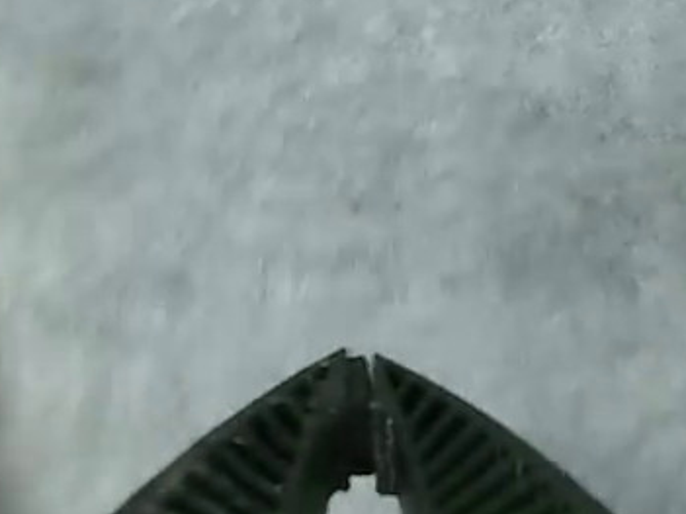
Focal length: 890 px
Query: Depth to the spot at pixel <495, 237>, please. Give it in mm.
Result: About 181 millimetres
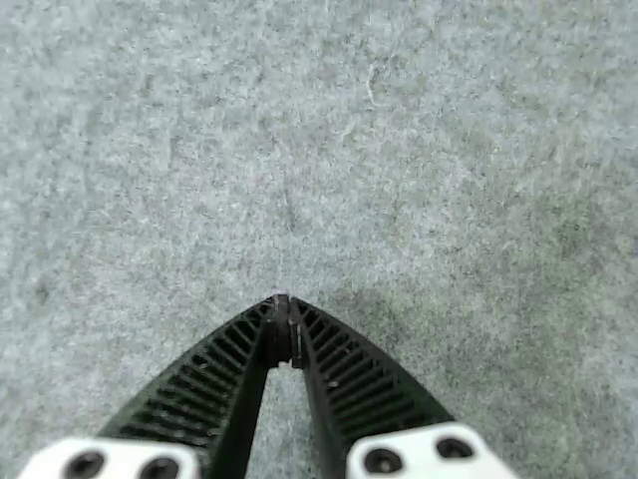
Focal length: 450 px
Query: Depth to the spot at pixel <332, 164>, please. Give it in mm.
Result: About 169 millimetres
